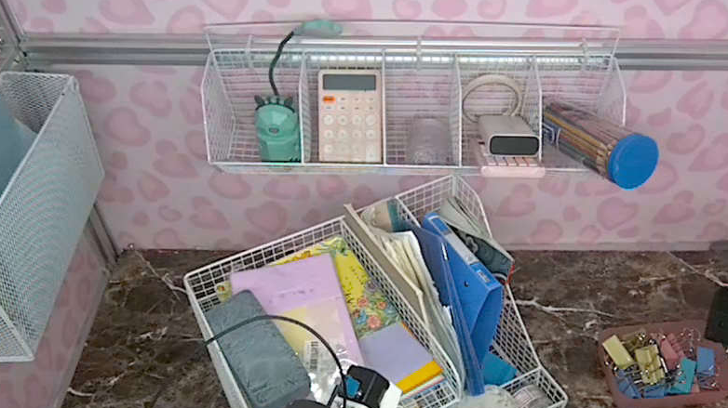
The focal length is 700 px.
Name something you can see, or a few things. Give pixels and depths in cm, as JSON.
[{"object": "small pink grey device", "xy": [508, 145], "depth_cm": 90.8}, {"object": "floral colourful book", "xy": [367, 306], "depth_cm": 88.1}, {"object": "pink calculator", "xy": [349, 101], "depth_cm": 96.3}, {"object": "tape roll on shelf", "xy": [481, 79], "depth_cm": 97.2}, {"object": "blue file folder", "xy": [470, 295], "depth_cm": 89.5}]
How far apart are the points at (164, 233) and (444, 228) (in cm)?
56.6
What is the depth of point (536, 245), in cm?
126.5
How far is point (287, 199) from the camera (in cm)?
118.3
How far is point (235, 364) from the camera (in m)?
0.777
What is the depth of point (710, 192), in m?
1.175
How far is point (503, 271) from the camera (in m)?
0.922
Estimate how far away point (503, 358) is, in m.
1.072
